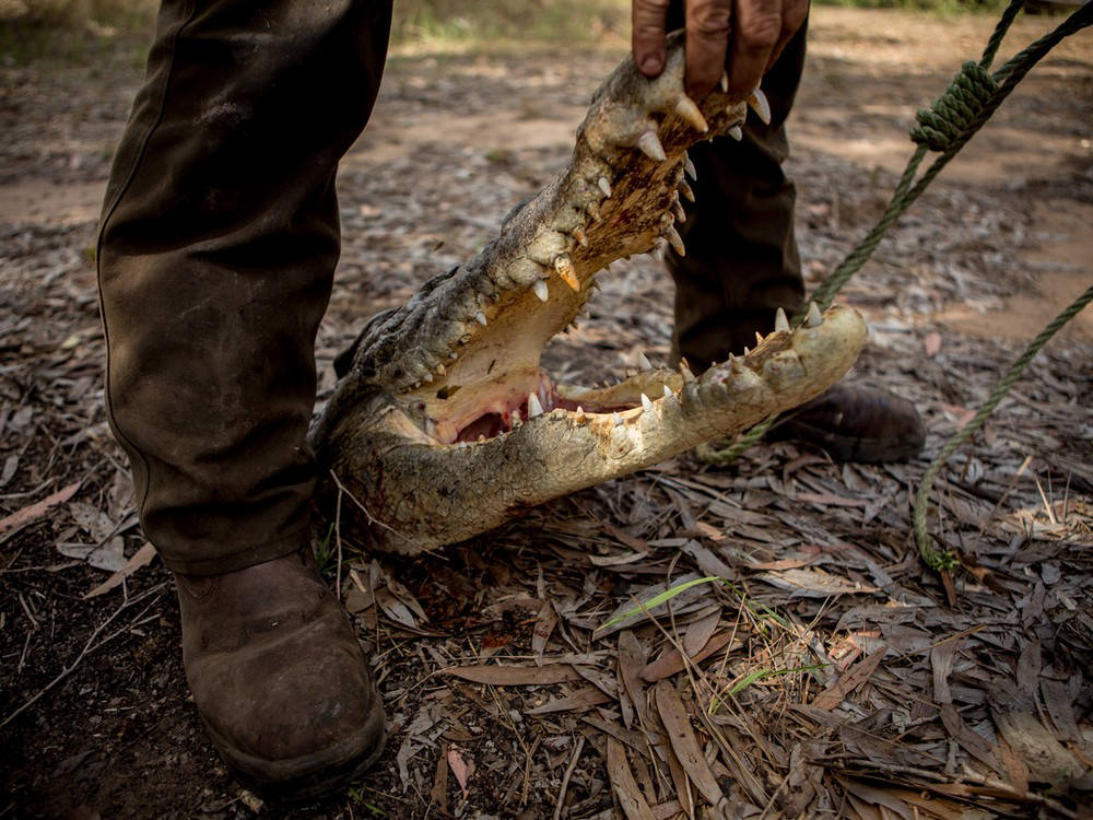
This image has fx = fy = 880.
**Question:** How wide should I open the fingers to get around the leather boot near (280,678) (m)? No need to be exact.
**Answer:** approx. 0.11 m

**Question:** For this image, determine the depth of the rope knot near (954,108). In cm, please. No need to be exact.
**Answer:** approx. 66 cm

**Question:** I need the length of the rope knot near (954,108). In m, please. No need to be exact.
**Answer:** approx. 0.07 m

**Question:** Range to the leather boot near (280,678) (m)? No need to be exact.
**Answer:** approx. 0.57 m

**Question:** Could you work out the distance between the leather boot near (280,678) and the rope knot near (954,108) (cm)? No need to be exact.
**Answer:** approx. 63 cm

